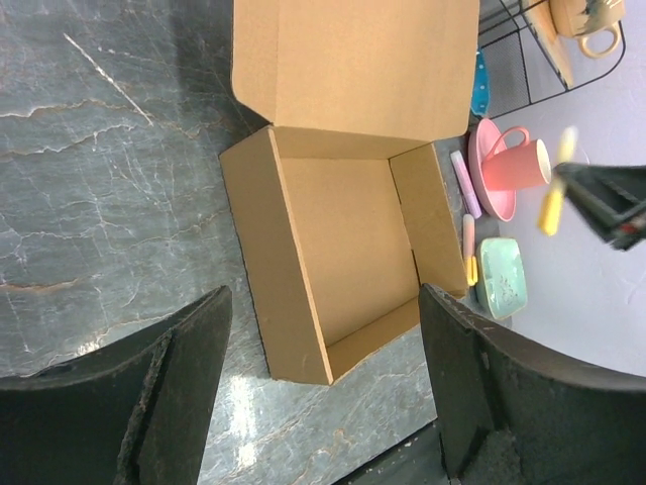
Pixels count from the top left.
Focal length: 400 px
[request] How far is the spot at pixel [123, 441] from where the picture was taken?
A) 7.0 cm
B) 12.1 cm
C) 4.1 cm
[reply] A) 7.0 cm
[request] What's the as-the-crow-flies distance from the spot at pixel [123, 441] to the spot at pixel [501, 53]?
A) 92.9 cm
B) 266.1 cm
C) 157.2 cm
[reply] A) 92.9 cm
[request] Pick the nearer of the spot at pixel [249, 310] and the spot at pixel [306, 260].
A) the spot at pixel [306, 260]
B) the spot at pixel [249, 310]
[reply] B) the spot at pixel [249, 310]
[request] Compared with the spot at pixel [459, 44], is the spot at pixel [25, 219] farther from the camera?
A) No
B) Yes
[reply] A) No
